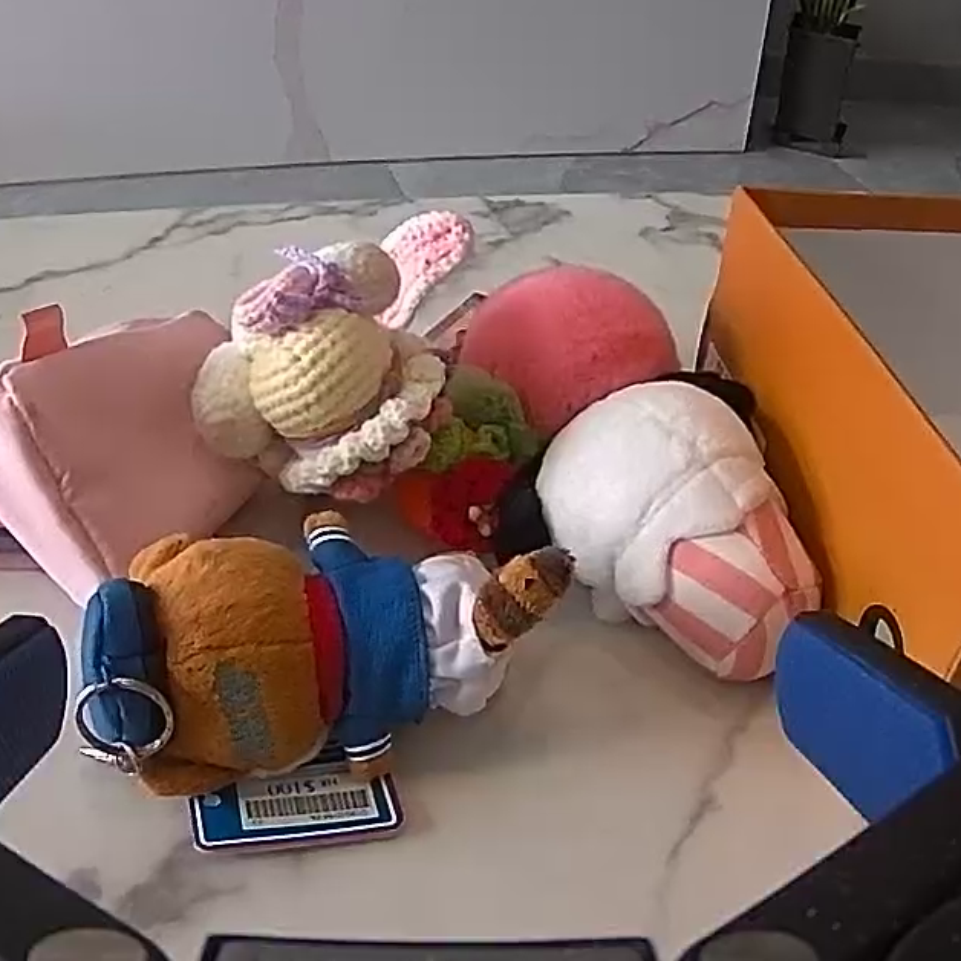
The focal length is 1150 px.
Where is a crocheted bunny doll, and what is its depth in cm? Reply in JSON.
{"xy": [323, 386], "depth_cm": 36.0}
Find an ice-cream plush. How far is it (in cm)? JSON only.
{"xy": [663, 504], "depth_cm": 35.1}
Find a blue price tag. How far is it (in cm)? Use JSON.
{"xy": [314, 807], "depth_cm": 31.3}
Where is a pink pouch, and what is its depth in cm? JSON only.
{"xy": [68, 455], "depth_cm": 34.8}
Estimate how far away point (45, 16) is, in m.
1.465
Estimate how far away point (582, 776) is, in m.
0.331
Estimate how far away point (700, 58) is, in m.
1.738
